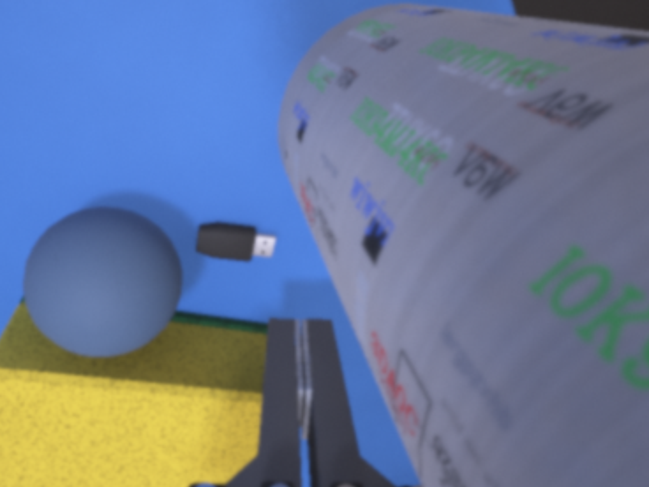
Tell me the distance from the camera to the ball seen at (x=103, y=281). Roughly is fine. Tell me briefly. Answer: Approximately 11 cm.
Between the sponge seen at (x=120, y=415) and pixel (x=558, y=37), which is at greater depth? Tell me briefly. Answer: The more distant is the sponge seen at (x=120, y=415).
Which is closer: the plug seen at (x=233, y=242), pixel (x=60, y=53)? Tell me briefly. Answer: Pixel (x=60, y=53), it seems.
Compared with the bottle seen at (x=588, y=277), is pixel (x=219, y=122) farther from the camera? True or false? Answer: true
